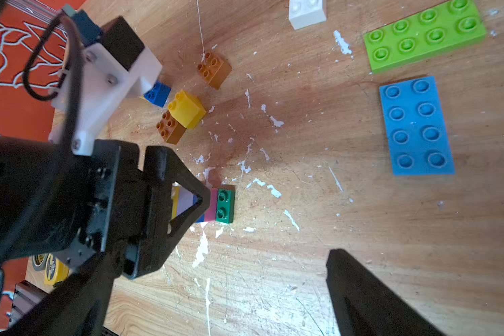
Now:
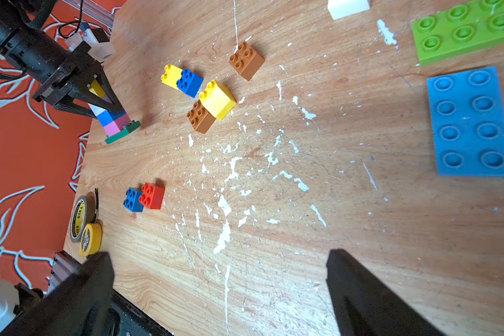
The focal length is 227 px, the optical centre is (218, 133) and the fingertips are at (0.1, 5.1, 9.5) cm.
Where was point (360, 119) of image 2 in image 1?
[324, 125]
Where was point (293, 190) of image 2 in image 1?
[267, 197]
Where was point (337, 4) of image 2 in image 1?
[297, 16]
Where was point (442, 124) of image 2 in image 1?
[394, 129]
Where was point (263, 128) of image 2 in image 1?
[234, 137]
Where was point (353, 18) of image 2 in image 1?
[312, 29]
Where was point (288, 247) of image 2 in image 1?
[265, 254]
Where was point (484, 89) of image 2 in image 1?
[426, 96]
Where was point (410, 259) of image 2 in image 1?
[375, 254]
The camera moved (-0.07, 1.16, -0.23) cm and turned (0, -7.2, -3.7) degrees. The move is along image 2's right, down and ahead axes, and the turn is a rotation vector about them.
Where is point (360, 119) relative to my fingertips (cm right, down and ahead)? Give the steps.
In image 1: (324, 125)
Lens distortion: small
With the camera's turn undone = (324, 125) rotated by (0, 7.2, 3.7) degrees = (361, 133)
Disparity in y = 133 - 119 = 14 px
Pixels from centre = 133 - 133 = 0 px
Depth = (focal length · move down - pixels from centre · move ahead) / disparity = (227 · 1.16 - 0 · (-0.23)) / 14 = (263.32 - 0) / 14 = 263.32 / 14 = 18.8 cm
Right of the camera ≈ 11.7 cm
Down from the camera ≈ -1.0 cm
Offset = (right, down, depth) - fingertips = (11.7, -1.0, 18.8) - (0.1, 5.1, 9.5) = (11.6, -6.1, 9.3) cm
Between the fingers? no
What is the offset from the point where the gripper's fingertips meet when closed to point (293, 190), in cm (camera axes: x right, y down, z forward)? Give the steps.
In image 1: (267, 197)
Lens distortion: small
With the camera's turn undone = (267, 197) rotated by (0, 7.2, 3.7) degrees = (293, 203)
Disparity in y = 203 - 190 = 13 px
Pixels from centre = 203 - 133 = 70 px
Depth = (focal length · move down - pixels from centre · move ahead) / disparity = (227 · 1.16 - 70 · (-0.23)) / 13 = (263.32 - (-16.1)) / 13 = 279.42 / 13 = 21.5 cm
Right of the camera ≈ 7.1 cm
Down from the camera ≈ 5.1 cm
Offset = (right, down, depth) - fingertips = (7.1, 5.1, 21.5) - (0.1, 5.1, 9.5) = (7.0, 0.0, 12.0) cm
Between the fingers? no
